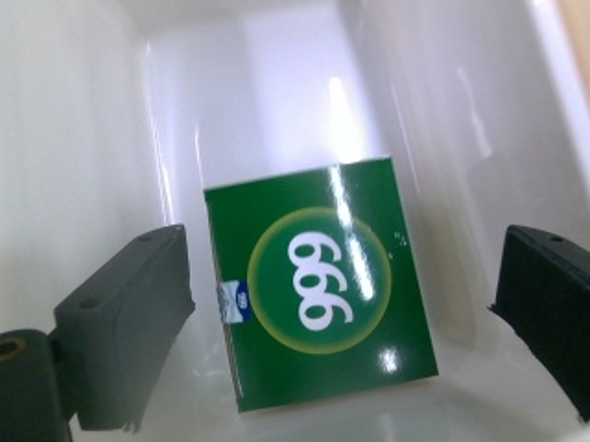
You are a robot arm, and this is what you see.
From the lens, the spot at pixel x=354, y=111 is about 23.8cm away.
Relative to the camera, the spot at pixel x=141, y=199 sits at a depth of 22.5cm.
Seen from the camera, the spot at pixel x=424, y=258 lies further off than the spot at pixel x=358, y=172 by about 7.2cm.
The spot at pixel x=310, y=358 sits 14.4cm from the camera.
